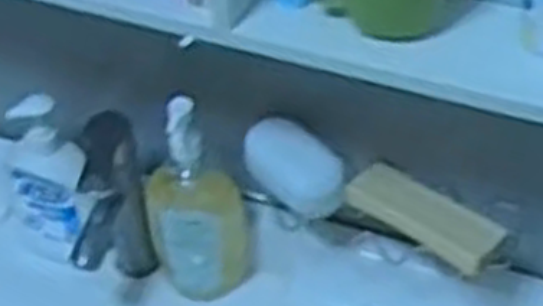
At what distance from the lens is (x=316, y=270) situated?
1135mm

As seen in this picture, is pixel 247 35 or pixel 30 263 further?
pixel 30 263

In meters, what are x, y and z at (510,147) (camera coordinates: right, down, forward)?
(0.249, -0.005, 1.178)

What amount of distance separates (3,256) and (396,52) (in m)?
0.56

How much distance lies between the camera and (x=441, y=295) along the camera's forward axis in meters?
1.06

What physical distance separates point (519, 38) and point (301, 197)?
28.4 cm

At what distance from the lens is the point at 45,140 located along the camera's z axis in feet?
3.74

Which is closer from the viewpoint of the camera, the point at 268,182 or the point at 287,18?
the point at 287,18

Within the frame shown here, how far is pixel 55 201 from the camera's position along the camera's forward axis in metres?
1.17

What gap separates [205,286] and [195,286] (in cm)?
1.1

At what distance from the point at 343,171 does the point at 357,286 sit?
154 mm

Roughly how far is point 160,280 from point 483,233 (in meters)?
0.37

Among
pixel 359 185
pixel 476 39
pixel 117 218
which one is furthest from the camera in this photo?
pixel 117 218

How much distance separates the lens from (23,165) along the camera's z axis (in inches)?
45.26

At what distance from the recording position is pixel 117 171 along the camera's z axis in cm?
107.1

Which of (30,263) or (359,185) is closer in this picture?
(359,185)

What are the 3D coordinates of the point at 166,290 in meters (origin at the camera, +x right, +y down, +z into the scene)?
(-0.112, 0.146, 1.179)

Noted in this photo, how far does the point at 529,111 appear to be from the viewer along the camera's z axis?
786mm

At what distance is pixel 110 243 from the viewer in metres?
1.15

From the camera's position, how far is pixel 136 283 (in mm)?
1179

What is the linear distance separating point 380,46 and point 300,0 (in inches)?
2.99

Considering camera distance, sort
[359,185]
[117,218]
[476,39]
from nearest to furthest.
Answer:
[476,39] → [359,185] → [117,218]

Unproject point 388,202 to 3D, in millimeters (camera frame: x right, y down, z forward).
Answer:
(103, 44, 989)
